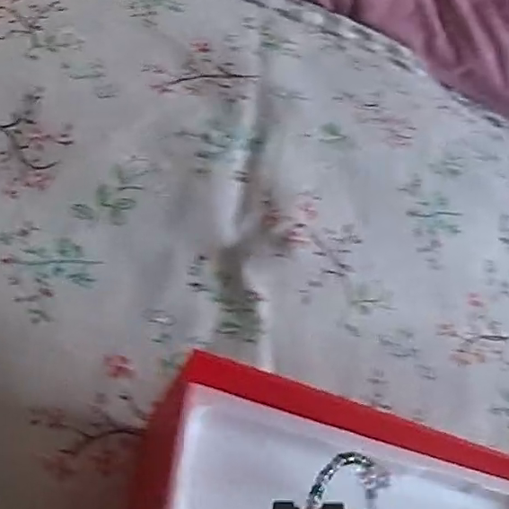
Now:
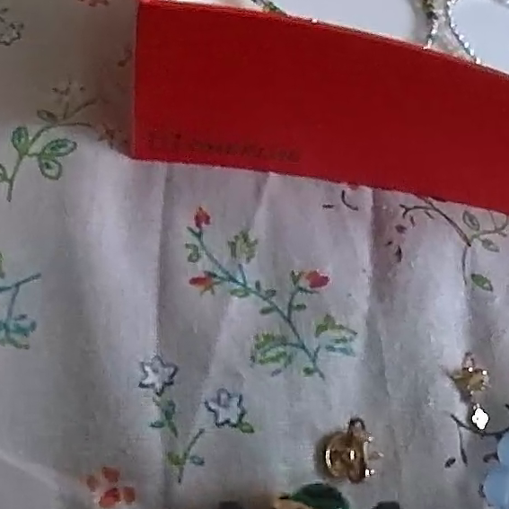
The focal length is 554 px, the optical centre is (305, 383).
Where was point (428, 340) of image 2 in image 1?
out of view
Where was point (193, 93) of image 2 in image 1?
out of view
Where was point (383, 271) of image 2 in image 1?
out of view
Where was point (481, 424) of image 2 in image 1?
out of view
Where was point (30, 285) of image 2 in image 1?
out of view
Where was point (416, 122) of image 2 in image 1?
out of view
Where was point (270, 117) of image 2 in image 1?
out of view
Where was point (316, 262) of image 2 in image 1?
out of view
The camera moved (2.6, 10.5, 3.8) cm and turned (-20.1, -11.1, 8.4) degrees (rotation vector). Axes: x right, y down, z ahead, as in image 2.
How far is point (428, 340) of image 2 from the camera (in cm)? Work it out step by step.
Same point in image 1: out of view, so can't triangulate
Estimated depth ≈ 14.9 cm
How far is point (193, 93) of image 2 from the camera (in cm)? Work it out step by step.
Same point in image 1: out of view, so can't triangulate
Estimated depth ≈ 11.7 cm
